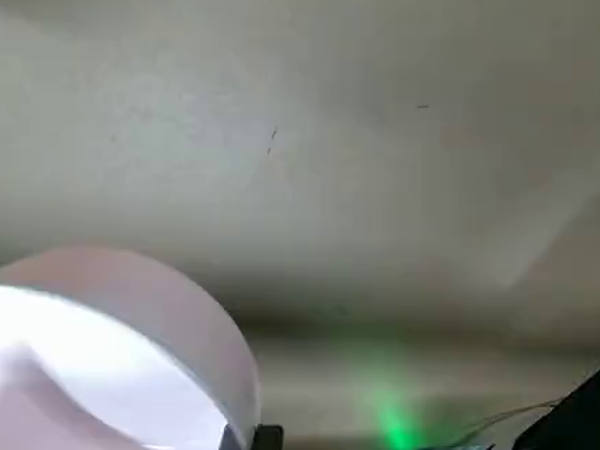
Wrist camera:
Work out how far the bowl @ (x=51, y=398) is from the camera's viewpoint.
That's 18.8 cm.

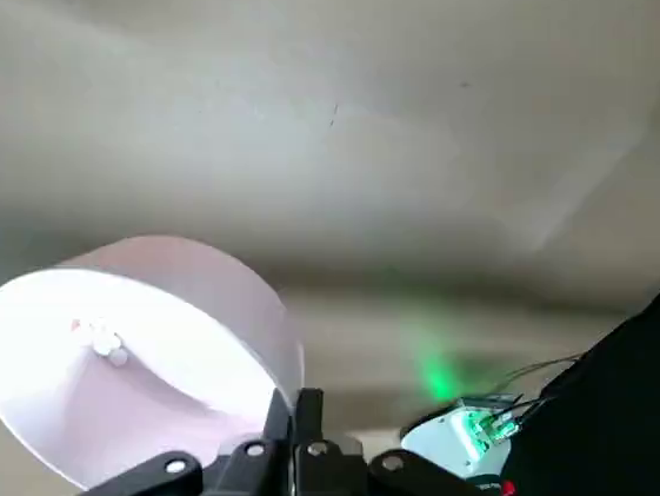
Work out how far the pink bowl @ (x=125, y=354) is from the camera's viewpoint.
That's 19.4 cm.

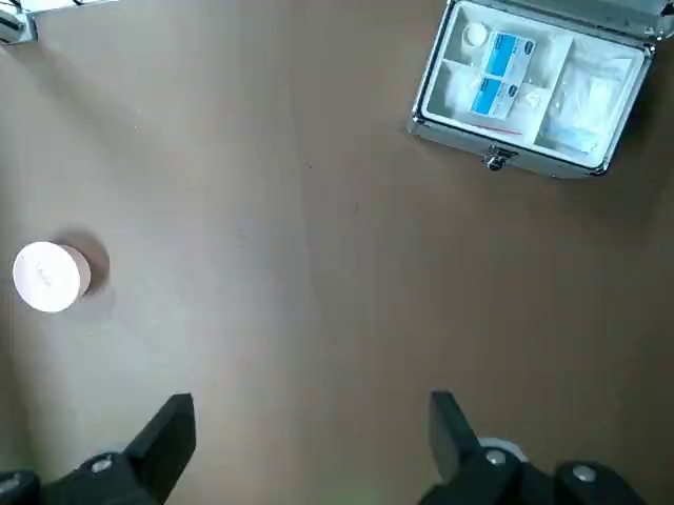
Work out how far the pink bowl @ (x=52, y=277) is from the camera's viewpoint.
That's 72.5 cm.

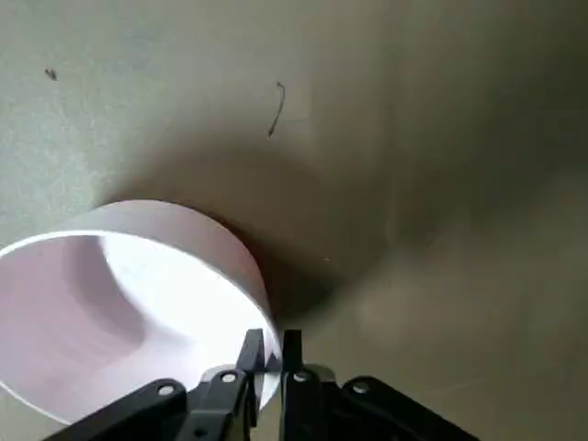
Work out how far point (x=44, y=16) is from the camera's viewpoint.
That's 12.6 cm.

